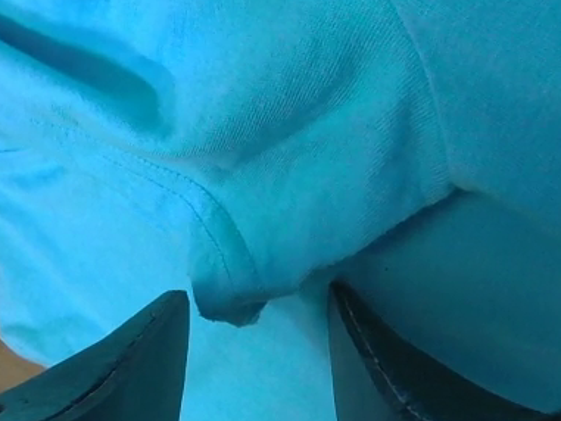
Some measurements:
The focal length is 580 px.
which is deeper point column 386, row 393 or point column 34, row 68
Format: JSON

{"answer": "point column 34, row 68"}

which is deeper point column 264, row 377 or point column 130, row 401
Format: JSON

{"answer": "point column 264, row 377"}

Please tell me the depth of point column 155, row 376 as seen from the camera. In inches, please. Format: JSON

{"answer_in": 4.1}

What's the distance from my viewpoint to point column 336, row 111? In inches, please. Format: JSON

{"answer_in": 4.2}

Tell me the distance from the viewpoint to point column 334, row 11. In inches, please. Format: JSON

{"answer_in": 3.8}

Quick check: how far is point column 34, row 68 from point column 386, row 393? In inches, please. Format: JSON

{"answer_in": 4.6}

